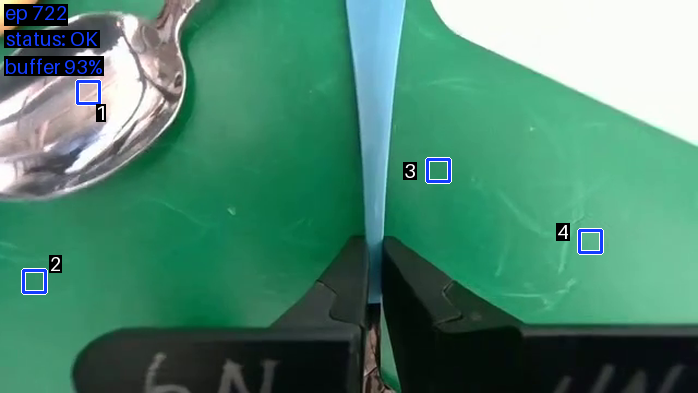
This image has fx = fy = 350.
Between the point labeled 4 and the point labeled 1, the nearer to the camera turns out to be the point labeled 1.
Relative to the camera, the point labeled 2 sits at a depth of 11 cm.
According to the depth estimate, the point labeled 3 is 11 cm from the camera.
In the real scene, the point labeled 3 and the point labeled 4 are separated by 6 cm, point to point.
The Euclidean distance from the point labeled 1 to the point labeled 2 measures 6 cm.
